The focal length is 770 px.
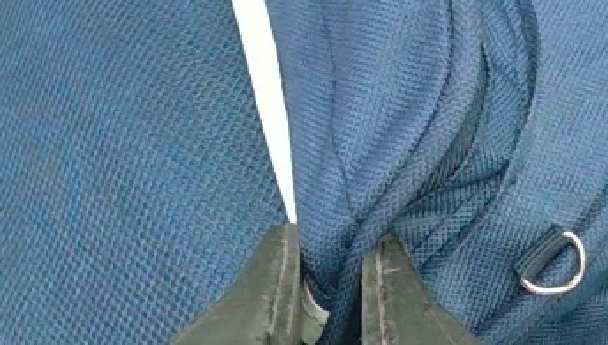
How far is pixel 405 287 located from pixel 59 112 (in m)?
0.124

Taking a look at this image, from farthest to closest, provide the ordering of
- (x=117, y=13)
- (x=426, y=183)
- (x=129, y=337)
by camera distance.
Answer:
1. (x=117, y=13)
2. (x=129, y=337)
3. (x=426, y=183)

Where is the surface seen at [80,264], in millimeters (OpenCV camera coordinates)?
(-54, 22, 187)

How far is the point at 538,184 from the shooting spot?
0.524ft

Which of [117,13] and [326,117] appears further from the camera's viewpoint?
[117,13]

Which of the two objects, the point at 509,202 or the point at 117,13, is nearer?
the point at 509,202

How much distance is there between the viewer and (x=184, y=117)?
0.611 feet

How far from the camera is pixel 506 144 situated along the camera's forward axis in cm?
16.0

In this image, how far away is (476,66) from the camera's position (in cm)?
14.7

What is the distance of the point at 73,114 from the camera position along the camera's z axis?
20.0 cm

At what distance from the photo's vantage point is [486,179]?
0.160 m

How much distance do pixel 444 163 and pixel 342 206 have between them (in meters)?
0.022

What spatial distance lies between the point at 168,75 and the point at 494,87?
80 millimetres

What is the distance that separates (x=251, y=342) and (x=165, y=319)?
9.0 centimetres

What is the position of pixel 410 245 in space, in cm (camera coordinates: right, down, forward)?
(2.2, 1.5, 15.8)

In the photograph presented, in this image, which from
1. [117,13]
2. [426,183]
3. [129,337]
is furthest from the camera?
[117,13]

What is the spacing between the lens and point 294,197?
0.540 ft

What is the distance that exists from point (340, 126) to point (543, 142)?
4.4cm

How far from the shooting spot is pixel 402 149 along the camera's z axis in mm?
146

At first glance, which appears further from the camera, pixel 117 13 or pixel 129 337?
pixel 117 13

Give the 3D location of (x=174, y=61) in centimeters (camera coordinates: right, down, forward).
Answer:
(-3.2, -2.8, 19.1)

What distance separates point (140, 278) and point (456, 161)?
7.9 centimetres

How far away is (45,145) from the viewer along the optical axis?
200 millimetres
